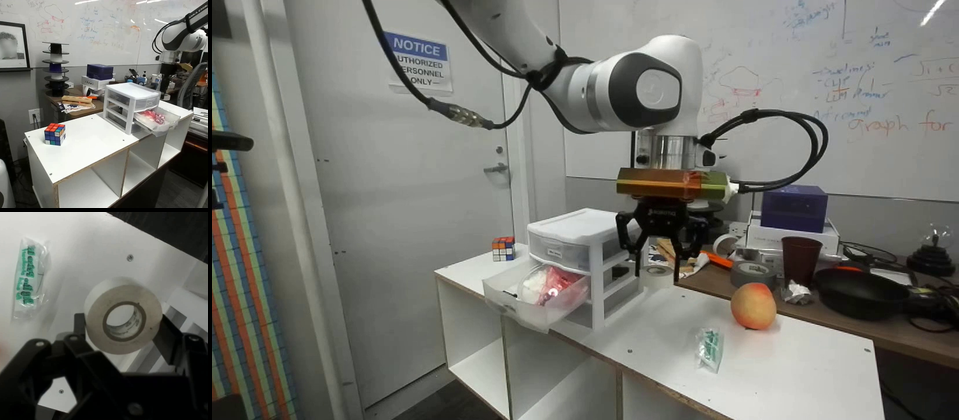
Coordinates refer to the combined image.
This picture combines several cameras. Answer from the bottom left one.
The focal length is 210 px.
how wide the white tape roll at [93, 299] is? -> 5.7 centimetres
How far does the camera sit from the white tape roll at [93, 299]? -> 15.5 centimetres
